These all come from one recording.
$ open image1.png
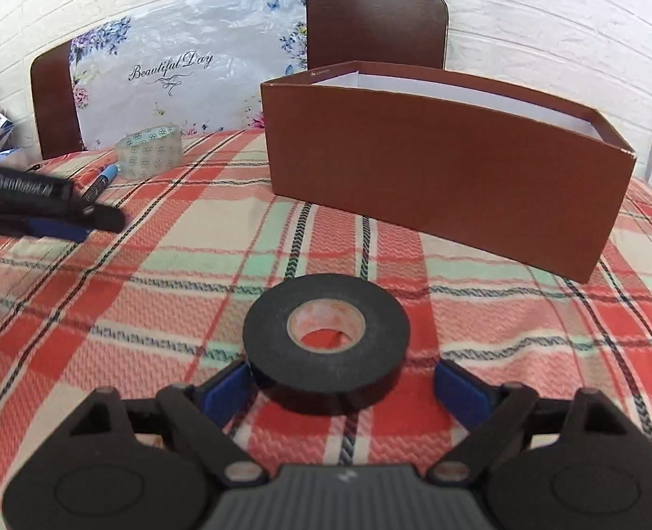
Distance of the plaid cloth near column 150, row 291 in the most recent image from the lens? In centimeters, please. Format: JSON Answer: {"answer_cm": 20.8}
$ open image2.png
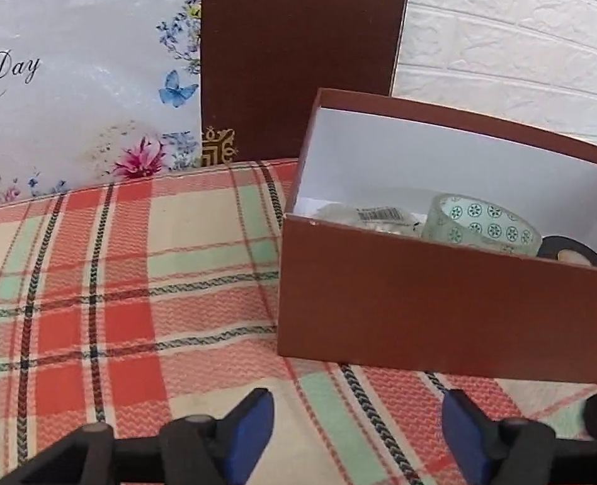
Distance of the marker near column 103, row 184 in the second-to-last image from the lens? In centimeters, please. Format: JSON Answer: {"answer_cm": 35.9}
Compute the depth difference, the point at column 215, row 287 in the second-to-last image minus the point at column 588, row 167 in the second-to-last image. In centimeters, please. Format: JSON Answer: {"answer_cm": 5.8}
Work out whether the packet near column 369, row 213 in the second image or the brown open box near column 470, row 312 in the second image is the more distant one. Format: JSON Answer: {"answer": "packet"}
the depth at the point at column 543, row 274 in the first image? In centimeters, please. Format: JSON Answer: {"answer_cm": 20.7}
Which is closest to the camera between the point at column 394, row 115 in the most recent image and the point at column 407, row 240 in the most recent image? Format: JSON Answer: {"answer": "point at column 407, row 240 in the most recent image"}
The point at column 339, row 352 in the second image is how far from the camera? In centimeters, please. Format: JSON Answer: {"answer_cm": 26.6}
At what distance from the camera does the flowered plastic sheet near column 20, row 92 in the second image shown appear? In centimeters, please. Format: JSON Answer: {"answer_cm": 36.1}
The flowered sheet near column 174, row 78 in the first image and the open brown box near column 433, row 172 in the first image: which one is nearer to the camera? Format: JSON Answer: {"answer": "open brown box"}
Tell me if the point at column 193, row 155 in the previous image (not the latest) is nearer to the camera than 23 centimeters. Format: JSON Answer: {"answer": false}
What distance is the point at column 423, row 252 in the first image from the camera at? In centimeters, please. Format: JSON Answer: {"answer_cm": 23.8}
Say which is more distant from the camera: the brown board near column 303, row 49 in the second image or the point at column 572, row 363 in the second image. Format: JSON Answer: {"answer": "brown board near column 303, row 49 in the second image"}
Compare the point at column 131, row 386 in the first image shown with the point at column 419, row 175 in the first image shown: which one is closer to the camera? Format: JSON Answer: {"answer": "point at column 131, row 386 in the first image shown"}
